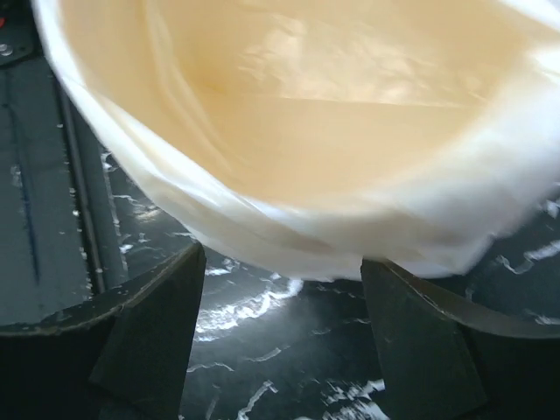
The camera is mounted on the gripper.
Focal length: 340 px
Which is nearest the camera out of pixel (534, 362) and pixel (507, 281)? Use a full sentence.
When pixel (534, 362) and pixel (507, 281) are compared by distance to the camera, the closer is pixel (534, 362).

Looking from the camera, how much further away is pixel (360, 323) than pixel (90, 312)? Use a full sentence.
Compared with pixel (90, 312), pixel (360, 323) is farther from the lens by 24.7 centimeters.

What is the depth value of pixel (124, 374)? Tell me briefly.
The range from the camera to pixel (124, 374) is 7.8 centimeters.

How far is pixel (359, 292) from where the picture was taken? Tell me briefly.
Measured from the camera, pixel (359, 292) is 33.2 centimeters away.

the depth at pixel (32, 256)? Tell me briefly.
Pixel (32, 256) lies at roughly 38.5 centimeters from the camera.

